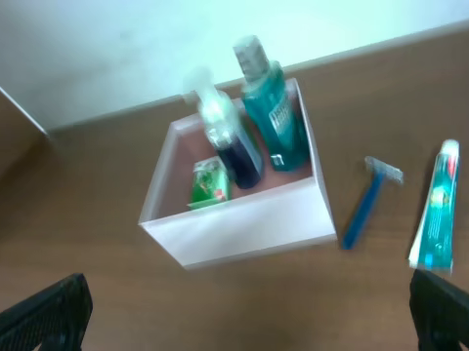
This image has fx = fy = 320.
<question>left or right to line up w/ the toothpaste tube at <431, 250>?</question>
<answer>right</answer>
<question>left or right to line up w/ the blue razor at <385, 172>?</question>
<answer>right</answer>
<question>Along the line the hand is pointing, how far ahead of the fingertips does the blue razor at <385, 172> lie?</question>
<answer>269 mm</answer>
<question>Advance the TCP 100 mm along its approach direction: would it remain short of the toothpaste tube at <431, 250>? (yes/no)</question>
<answer>yes</answer>
